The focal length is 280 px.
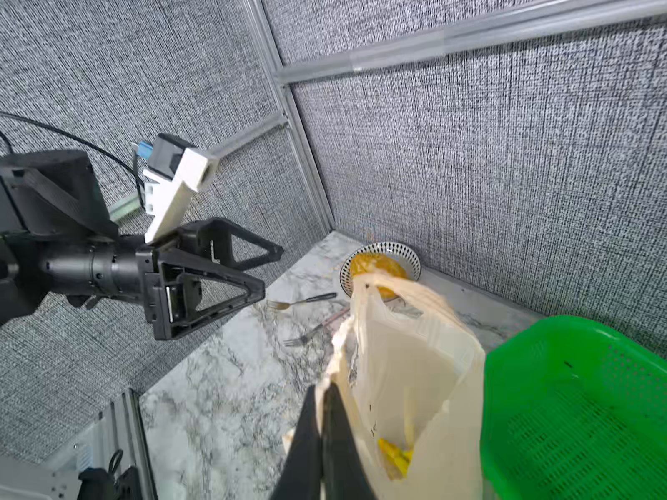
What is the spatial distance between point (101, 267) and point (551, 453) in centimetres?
59.8

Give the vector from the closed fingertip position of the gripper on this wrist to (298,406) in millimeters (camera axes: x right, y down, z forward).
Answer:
(-70, 247, 479)

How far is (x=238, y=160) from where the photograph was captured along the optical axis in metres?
0.764

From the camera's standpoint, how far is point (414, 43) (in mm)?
422

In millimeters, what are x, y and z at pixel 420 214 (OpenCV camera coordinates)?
(205, -80, 671)

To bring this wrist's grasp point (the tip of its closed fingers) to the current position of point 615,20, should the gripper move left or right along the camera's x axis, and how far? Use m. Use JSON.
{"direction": "right", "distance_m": 0.278}

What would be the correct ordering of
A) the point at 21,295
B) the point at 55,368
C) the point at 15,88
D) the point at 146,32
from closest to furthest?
the point at 21,295
the point at 15,88
the point at 146,32
the point at 55,368

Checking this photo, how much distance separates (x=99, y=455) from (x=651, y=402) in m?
0.994

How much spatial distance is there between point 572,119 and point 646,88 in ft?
0.223

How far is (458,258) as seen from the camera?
654 millimetres

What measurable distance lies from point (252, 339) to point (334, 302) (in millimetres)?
237

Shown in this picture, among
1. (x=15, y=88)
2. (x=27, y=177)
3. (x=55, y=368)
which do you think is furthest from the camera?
(x=55, y=368)

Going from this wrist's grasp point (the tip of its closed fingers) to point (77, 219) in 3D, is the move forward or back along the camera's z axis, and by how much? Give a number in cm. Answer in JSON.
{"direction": "forward", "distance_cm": 12.4}

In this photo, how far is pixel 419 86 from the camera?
0.502m

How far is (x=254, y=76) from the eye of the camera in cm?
73.2

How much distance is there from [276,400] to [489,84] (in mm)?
660

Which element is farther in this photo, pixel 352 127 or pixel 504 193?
pixel 352 127

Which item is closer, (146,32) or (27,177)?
(27,177)

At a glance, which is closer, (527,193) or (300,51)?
(527,193)

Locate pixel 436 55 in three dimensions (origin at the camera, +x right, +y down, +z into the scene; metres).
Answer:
(0.151, -0.267, 0.411)

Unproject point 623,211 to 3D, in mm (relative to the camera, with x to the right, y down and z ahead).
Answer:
(385, -48, 385)

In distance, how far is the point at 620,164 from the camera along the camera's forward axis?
0.359 m

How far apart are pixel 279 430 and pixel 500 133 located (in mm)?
628

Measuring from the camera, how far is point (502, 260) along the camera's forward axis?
0.569 m

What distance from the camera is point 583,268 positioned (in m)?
0.466

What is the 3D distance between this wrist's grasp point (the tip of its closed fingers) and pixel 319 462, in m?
0.031

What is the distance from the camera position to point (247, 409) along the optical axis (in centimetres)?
59.9
